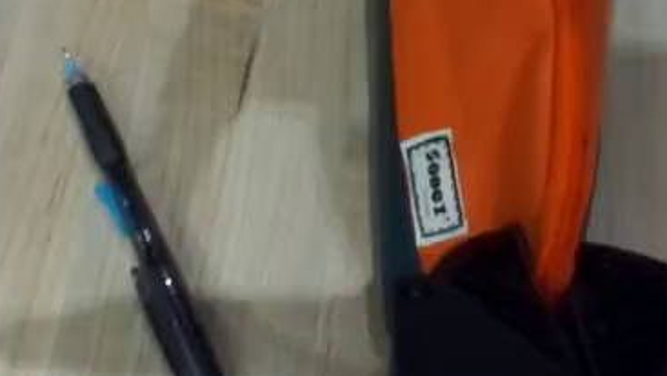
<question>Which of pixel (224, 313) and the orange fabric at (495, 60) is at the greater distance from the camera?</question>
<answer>pixel (224, 313)</answer>
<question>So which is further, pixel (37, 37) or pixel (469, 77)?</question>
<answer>pixel (37, 37)</answer>
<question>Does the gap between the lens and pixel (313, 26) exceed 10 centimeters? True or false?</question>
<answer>true</answer>
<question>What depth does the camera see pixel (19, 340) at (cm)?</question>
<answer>24 centimeters</answer>
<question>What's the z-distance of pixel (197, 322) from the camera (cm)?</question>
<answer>24 centimeters</answer>
